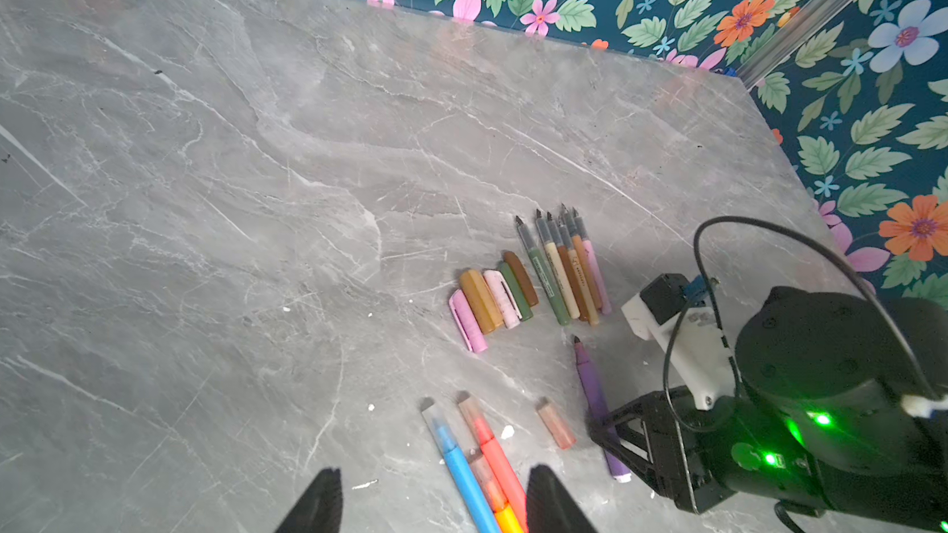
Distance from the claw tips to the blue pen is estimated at 23.2 centimeters.
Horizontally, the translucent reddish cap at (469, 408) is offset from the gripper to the right.
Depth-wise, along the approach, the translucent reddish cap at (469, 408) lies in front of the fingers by 17.8 centimeters.
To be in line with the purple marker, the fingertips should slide 14.8 centimeters right.
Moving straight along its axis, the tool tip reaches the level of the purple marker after 22.4 centimeters.
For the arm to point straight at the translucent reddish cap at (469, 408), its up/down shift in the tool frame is 15.3 centimeters down.
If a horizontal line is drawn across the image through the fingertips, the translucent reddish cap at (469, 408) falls above it.
